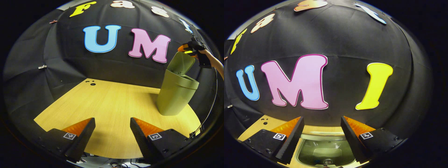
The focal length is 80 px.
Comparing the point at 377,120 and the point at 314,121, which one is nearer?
the point at 314,121

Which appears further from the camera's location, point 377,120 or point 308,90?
point 377,120

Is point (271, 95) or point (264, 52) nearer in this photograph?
point (264, 52)

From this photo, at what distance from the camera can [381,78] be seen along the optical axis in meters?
0.318

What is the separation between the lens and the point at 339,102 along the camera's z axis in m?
0.362

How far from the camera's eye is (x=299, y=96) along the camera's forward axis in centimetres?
32.9

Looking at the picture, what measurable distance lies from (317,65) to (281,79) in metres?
0.185

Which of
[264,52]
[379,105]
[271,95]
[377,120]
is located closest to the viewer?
[264,52]

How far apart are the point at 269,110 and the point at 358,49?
2.422 ft

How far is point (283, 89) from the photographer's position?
0.303m

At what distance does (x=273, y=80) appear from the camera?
27.6 centimetres

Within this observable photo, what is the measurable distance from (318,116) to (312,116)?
3.2 cm

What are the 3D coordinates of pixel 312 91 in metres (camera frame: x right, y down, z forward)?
(-0.104, 0.039, 0.322)

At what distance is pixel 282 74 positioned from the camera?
0.271 m

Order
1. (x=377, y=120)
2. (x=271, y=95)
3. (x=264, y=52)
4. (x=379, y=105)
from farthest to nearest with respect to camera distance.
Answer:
(x=377, y=120)
(x=379, y=105)
(x=271, y=95)
(x=264, y=52)

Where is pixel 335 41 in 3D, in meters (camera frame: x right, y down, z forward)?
(0.007, -0.185, 0.248)

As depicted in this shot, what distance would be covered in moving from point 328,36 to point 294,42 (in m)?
0.141

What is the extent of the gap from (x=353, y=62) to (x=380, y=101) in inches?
12.03

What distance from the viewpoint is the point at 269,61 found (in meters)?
0.234

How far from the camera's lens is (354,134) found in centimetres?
7.6

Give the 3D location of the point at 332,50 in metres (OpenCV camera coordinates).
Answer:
(-0.008, -0.143, 0.262)

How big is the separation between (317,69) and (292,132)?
0.259m

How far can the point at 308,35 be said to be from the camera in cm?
22.6
